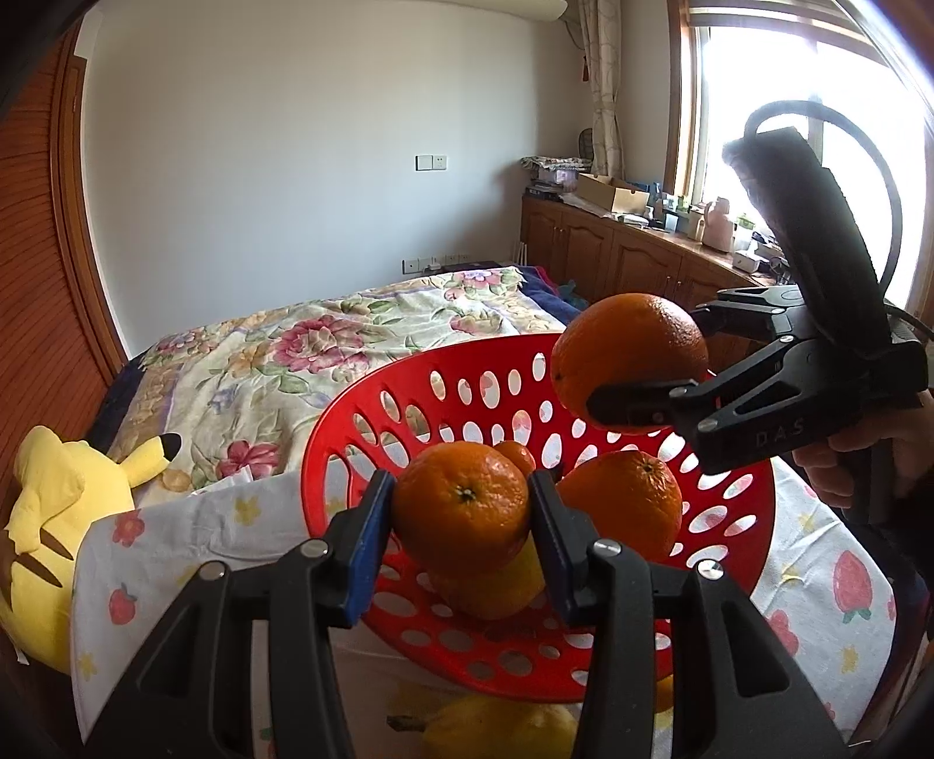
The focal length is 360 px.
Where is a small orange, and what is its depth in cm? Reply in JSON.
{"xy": [459, 496], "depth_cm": 9.8}
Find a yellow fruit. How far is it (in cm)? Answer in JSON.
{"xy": [497, 594], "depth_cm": 13.3}
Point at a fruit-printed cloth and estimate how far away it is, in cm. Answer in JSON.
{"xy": [192, 531], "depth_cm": 20.0}
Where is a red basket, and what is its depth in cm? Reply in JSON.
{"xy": [484, 391], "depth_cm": 26.1}
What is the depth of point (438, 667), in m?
0.083
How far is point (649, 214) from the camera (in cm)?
140.0
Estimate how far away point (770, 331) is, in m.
0.137
